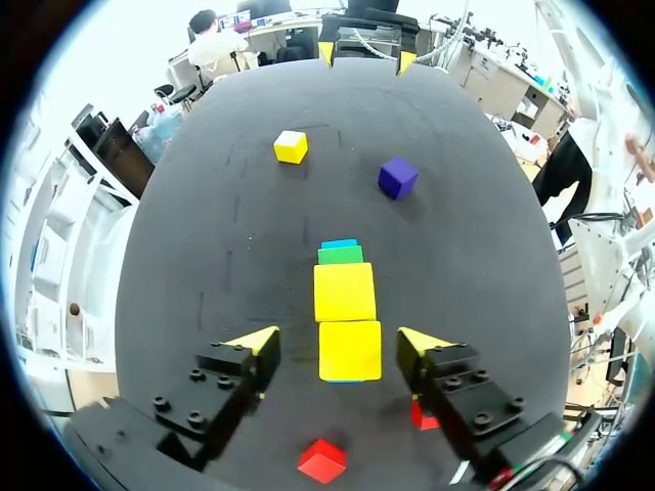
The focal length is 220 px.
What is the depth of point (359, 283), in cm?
11.1
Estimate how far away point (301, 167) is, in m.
0.26
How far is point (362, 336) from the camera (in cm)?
10.1
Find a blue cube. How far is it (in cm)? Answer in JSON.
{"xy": [396, 179], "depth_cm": 21.2}
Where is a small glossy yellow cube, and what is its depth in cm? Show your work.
Position in the image: (344, 292)
Endpoints: (314, 294), (374, 290)
Apparent span = √((374 − 314)² + (294 − 290)²) = 60 px
Physical span ≈ 3.1 cm
Depth = focal length × physical span / apparent span = 220 × 3.1 / 60 = 11.4 cm
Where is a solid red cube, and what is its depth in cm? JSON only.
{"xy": [424, 421], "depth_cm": 12.7}
